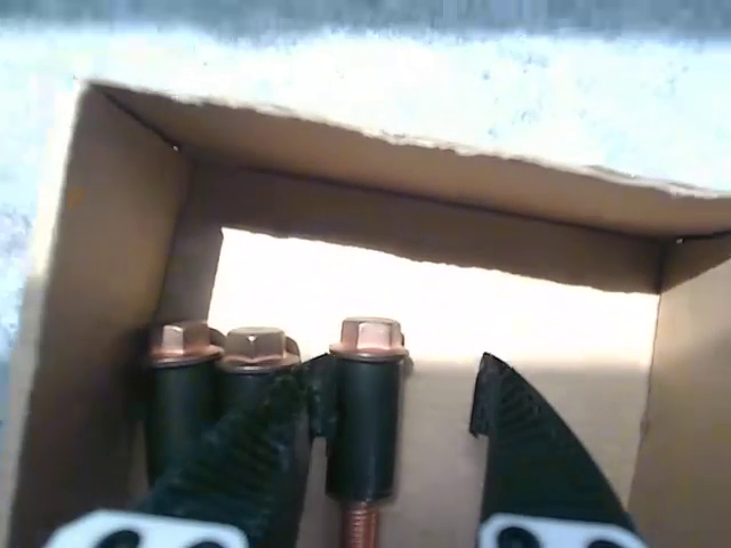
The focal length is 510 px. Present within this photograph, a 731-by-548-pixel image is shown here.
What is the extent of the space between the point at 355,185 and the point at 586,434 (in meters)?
0.099

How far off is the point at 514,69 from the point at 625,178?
6.4cm

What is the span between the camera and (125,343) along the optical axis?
0.400 feet

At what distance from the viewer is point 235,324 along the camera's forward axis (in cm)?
14.5

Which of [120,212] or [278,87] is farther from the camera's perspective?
[278,87]

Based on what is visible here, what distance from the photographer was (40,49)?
144 millimetres

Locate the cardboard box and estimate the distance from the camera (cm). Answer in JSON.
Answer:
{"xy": [127, 228], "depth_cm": 11.2}

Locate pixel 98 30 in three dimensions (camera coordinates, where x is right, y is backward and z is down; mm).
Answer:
(-79, -145, -69)

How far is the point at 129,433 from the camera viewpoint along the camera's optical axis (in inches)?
5.27

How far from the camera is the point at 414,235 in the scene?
149 millimetres

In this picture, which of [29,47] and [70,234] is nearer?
[70,234]

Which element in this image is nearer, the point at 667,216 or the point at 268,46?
the point at 667,216

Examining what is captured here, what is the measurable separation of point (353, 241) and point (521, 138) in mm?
58

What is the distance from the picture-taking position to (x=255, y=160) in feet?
0.439

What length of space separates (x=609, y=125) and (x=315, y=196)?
90 mm

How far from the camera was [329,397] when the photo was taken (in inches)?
4.91

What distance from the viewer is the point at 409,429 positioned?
149 millimetres

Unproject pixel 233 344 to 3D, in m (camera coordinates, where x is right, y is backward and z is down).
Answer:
(-0.036, -0.128, 0.017)
